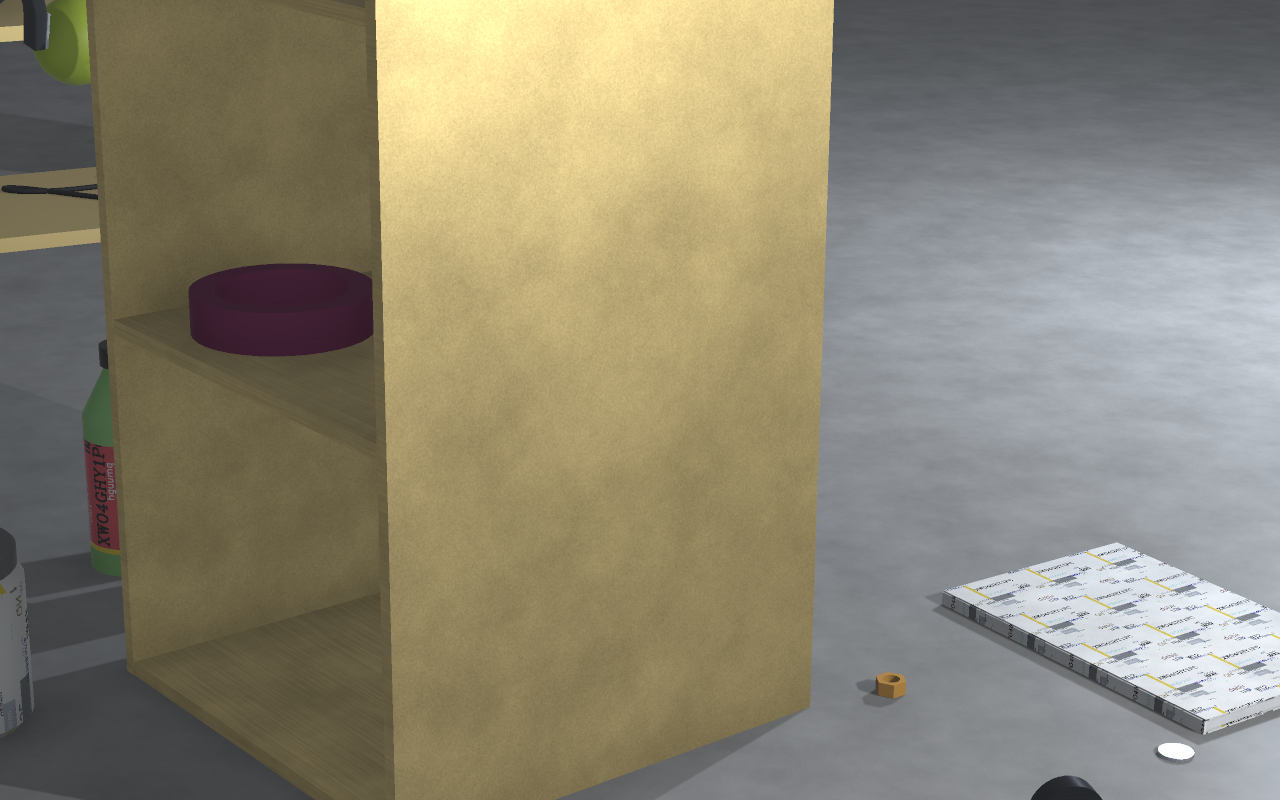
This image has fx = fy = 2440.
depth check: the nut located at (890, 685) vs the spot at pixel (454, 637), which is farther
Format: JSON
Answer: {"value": "nut located at (890, 685)"}
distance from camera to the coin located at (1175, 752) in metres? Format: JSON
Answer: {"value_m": 1.34}
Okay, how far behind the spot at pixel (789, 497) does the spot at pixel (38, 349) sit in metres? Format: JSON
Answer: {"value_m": 0.70}
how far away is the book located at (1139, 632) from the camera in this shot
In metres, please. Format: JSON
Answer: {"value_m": 1.48}
